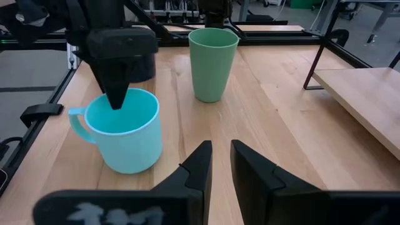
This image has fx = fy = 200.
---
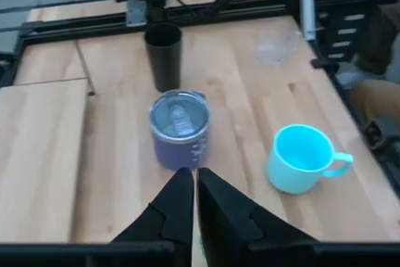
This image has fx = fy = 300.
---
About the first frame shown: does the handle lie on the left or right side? Left
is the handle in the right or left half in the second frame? Right
